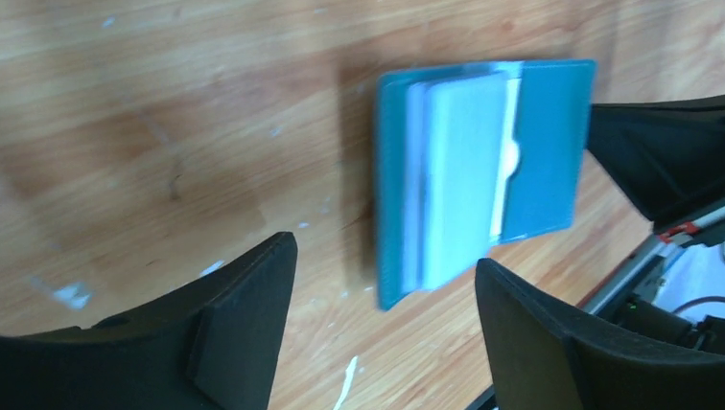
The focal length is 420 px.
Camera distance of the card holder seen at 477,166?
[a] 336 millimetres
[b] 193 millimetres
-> b
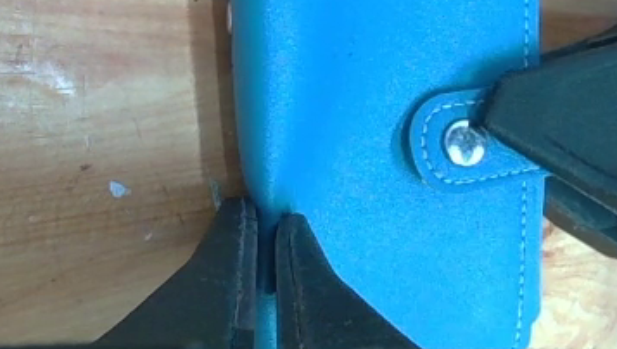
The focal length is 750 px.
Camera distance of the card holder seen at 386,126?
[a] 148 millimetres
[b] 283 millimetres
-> a
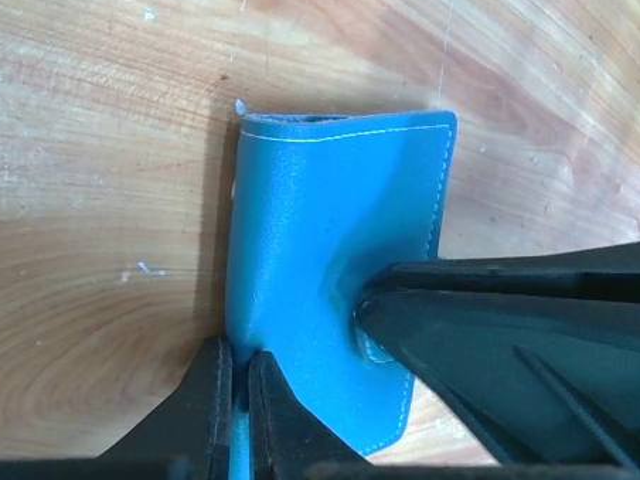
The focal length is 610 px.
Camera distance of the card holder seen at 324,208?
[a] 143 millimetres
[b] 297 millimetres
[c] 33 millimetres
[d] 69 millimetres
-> a
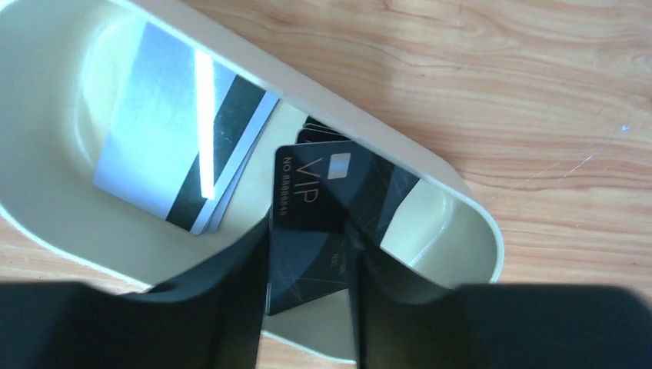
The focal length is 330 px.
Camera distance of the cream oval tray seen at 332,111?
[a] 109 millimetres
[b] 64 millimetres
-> a
